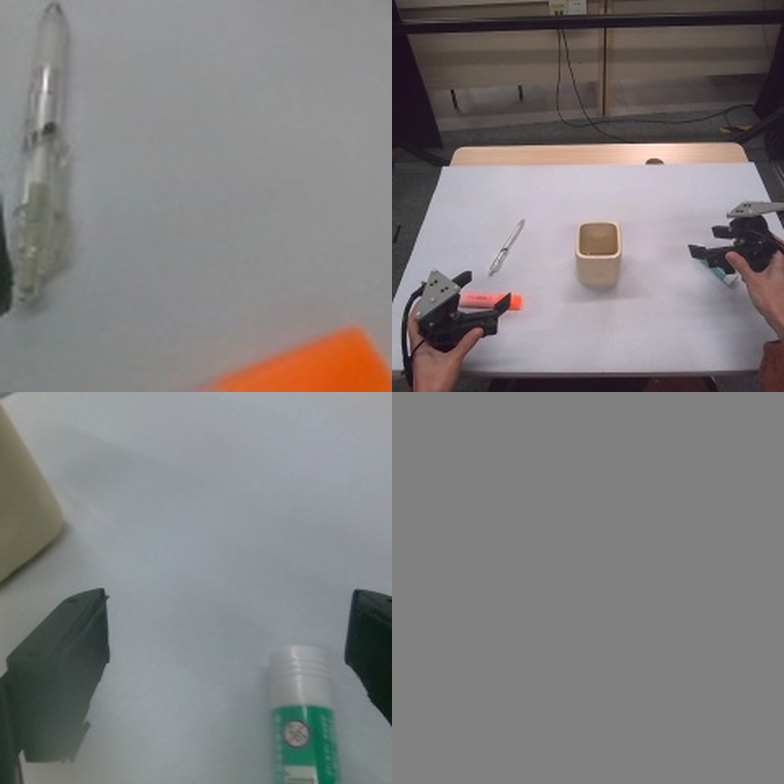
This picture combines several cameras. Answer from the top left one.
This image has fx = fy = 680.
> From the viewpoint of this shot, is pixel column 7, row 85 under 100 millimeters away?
Nope.
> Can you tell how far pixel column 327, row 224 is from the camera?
Approx. 212 millimeters.
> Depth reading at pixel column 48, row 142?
Approx. 222 millimeters.
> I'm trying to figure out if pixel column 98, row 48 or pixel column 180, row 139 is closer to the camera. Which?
Pixel column 180, row 139.
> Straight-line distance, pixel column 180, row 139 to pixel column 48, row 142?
Approx. 45 millimeters.
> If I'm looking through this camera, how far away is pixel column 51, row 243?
Approx. 200 millimeters.
